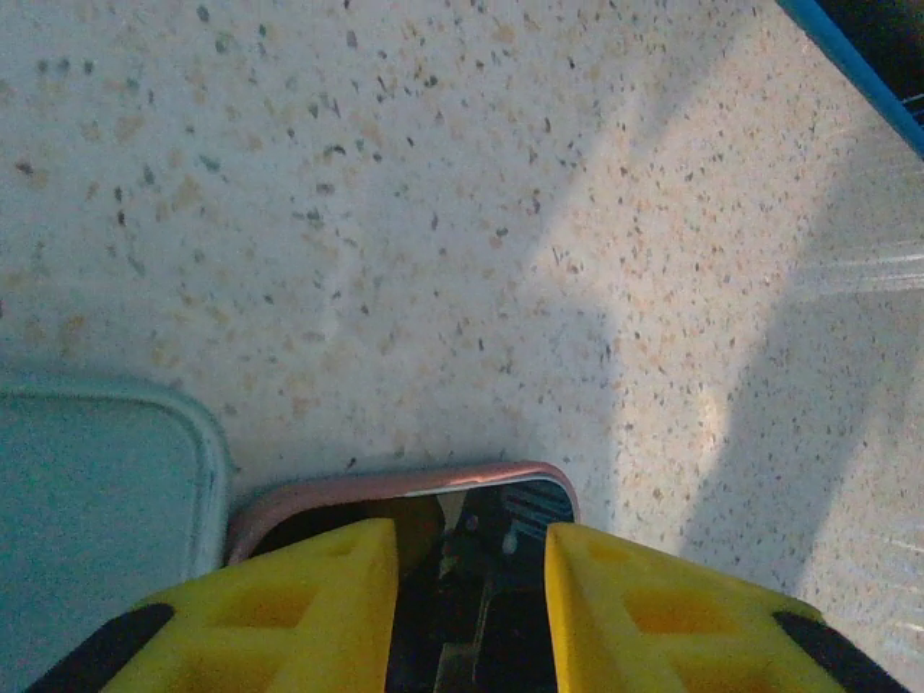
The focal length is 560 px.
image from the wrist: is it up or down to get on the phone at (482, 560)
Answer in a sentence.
For the jaws to point directly at the phone at (482, 560), the camera frame direction is down.
